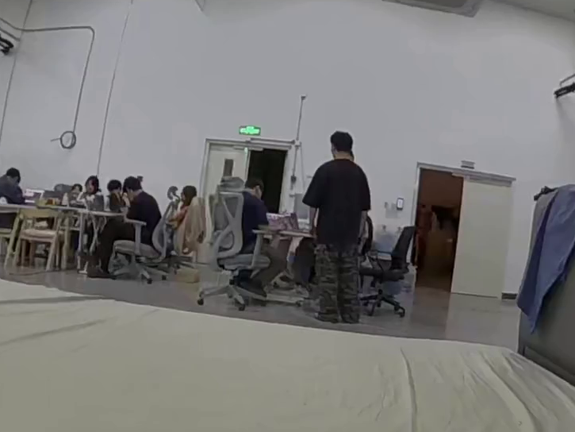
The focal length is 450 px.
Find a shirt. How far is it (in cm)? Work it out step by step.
Position in the image: (342, 190)
Edge pixels: (323, 244), (349, 159)
Span in the image = √((349 − 323)² + (244 − 159)²) = 89 px
True span ≈ 75.2 cm
Distance from the camera = focal length × true span ÷ span in the image = 450 × 75.2 ÷ 89 = 380.2 cm
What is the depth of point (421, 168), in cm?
732.5
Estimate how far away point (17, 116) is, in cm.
687.9
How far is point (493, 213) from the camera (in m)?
7.419
